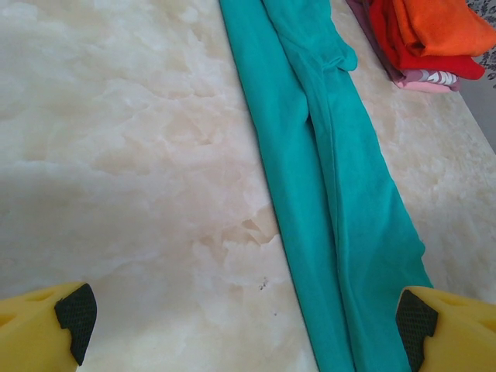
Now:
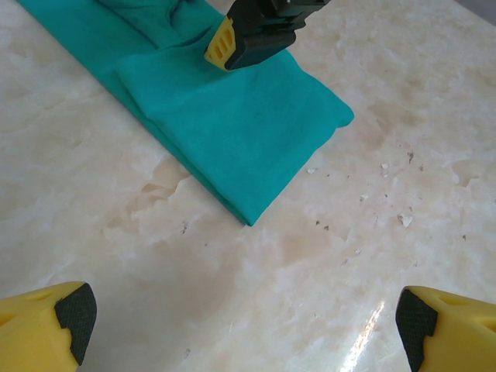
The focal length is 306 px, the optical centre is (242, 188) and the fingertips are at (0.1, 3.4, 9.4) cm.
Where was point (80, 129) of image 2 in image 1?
[214, 131]
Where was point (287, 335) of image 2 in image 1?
out of view
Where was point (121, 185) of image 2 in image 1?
[227, 206]
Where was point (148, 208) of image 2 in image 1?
[241, 244]
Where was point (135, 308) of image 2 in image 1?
[188, 345]
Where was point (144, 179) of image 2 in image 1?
[248, 213]
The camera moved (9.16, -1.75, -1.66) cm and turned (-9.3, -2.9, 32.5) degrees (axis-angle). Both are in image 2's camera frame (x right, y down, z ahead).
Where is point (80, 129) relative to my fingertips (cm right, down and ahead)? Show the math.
Match in image 1: (214, 131)
Lens distortion: small
Corrected for the turn = (214, 131) rotated by (9.3, 2.9, -32.5) degrees = (187, 102)
Shift in x = 187 − 80 = 107 px
Pixels from centre = 187 − 242 = -55 px
Depth = (focal length × move right − pixels from centre × move ahead) ÷ shift = (306 × 9.16 − (-55) × (-1.66)) ÷ 107 = (2802.96 − 91.3) ÷ 107 = 2711.66 ÷ 107 = 25.3 cm
Right of the camera ≈ -13.6 cm
Down from the camera ≈ -4.9 cm
From the fingertips = (right, down, depth) − fingertips = (-13.6, -4.9, 25.3) − (0.1, 3.4, 9.4) = (-13.7, -8.3, 15.9) cm
Is that point where the fingertips would close? no
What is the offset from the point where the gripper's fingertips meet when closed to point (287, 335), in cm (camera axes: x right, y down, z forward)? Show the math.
Match in image 1: out of view, so can't triangulate
Estimated depth ≈ 20.9 cm
Right of the camera ≈ 3.0 cm
Down from the camera ≈ 10.2 cm
From the fingertips = (right, down, depth) − fingertips = (3.0, 10.2, 20.9) − (0.1, 3.4, 9.4) = (2.9, 6.8, 11.5) cm
Is that point where the fingertips would close? no
